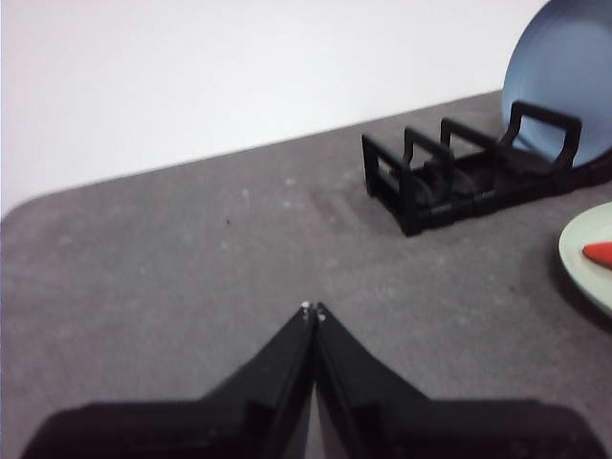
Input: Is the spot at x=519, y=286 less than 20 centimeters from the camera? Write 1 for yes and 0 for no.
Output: 0
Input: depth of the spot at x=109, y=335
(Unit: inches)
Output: The camera is 15.3 inches from the spot at x=109, y=335.
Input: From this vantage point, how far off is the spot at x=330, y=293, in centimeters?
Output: It's about 39.0 centimeters away.
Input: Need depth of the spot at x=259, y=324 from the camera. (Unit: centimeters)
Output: Roughly 36.7 centimeters from the viewpoint.
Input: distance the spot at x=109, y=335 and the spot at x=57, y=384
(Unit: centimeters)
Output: I'd say 5.6 centimeters.
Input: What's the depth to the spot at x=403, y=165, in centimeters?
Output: Looks like 41.5 centimeters.
